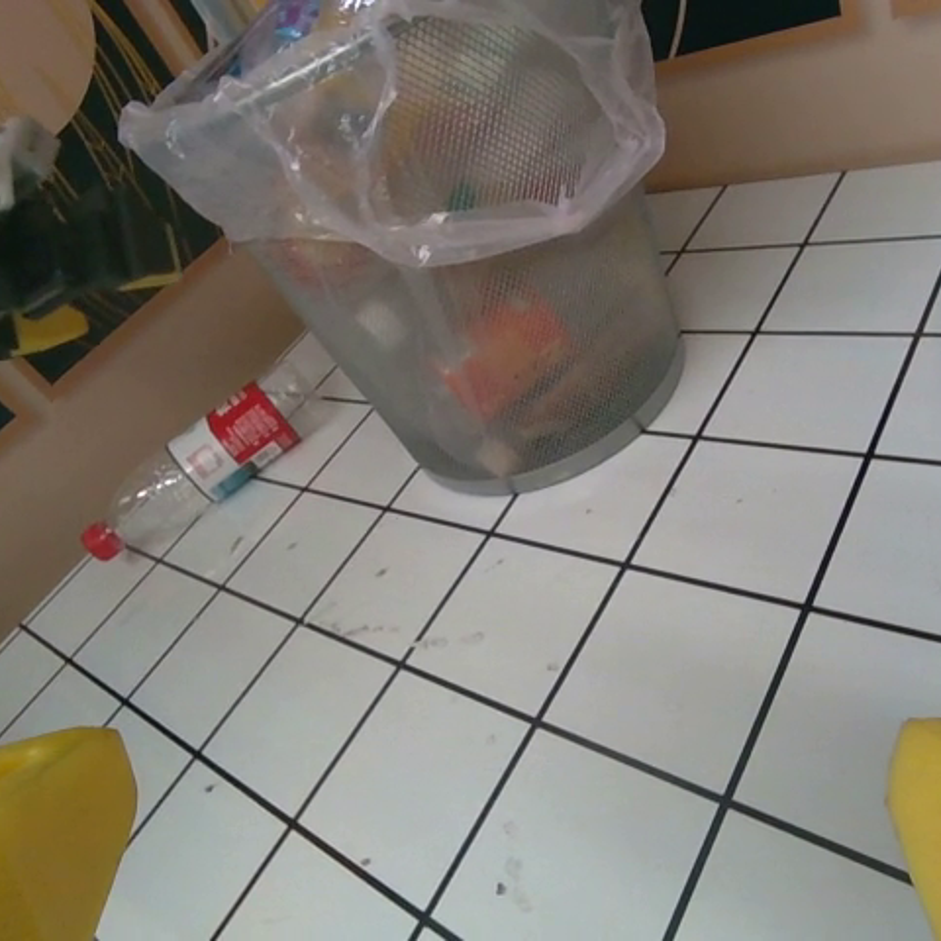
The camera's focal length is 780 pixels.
How should I move — left/right, up/down — so the gripper aims at the bin located at (438, 197)? Answer in inches. Count right and up as positive.
Answer:
[-1.1, 1.2]
How far forward of the tool tip is the bin located at (438, 197), along the tool axis? Answer in inches.
Answer:
11.7
